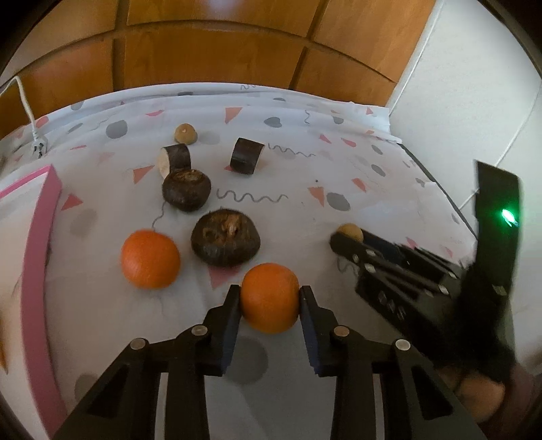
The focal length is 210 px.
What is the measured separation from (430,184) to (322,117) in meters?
0.31

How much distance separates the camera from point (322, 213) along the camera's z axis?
20.6cm

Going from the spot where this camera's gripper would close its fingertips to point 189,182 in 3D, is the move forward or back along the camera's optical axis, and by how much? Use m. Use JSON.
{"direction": "forward", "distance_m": 0.025}

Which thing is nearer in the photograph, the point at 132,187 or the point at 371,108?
the point at 132,187

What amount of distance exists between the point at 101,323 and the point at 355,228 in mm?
213

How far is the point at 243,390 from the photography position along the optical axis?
9.6 cm

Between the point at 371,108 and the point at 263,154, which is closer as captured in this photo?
the point at 263,154

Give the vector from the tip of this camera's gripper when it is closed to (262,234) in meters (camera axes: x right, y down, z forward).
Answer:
(-0.005, -0.036, 0.040)

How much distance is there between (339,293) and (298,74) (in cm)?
47.2

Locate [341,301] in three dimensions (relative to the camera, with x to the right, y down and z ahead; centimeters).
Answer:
(5.6, 5.1, 15.0)

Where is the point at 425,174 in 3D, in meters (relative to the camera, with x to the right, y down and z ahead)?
(0.416, -0.163, 0.422)

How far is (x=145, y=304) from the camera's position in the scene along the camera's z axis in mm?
110

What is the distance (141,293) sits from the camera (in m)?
0.11

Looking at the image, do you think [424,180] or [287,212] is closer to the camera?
[287,212]

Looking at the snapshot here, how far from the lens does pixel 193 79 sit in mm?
300

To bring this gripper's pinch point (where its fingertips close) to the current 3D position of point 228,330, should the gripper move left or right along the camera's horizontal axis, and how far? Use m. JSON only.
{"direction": "left", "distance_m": 0.017}

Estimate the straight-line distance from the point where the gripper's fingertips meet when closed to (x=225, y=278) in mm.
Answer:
32

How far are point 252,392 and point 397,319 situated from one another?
9.1 centimetres

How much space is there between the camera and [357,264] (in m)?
0.15

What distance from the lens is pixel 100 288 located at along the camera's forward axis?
10.4 cm

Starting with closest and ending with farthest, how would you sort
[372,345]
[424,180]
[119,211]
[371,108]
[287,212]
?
[372,345]
[119,211]
[287,212]
[424,180]
[371,108]

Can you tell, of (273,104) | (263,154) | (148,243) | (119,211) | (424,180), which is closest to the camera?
(148,243)

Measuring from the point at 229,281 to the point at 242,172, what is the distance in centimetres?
11.8

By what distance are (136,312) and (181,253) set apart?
5.5cm

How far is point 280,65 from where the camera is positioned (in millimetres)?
339

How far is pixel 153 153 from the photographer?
0.643ft

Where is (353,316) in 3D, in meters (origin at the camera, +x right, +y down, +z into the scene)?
(0.065, 0.063, 0.143)
